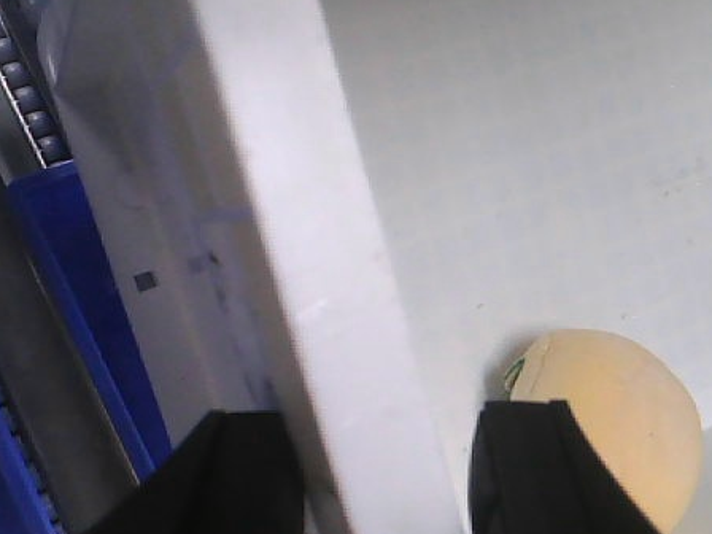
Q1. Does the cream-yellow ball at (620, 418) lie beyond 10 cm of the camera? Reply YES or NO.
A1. YES

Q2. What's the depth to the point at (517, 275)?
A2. roughly 35.0 cm

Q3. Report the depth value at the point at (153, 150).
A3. roughly 16.5 cm

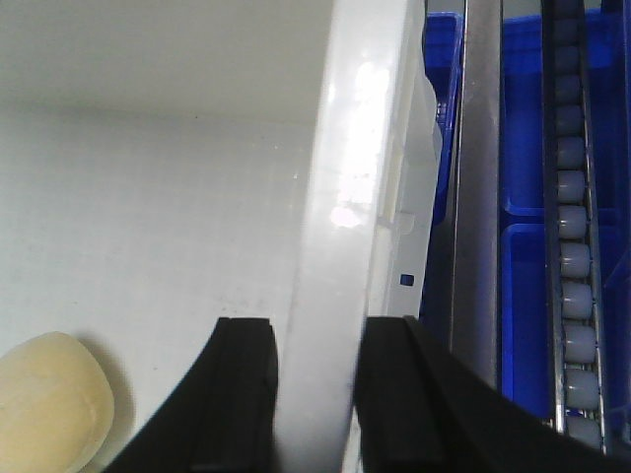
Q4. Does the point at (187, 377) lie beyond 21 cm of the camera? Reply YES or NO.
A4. NO

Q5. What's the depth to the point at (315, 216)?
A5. roughly 10.0 cm

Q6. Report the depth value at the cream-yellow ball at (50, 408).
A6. roughly 27.1 cm

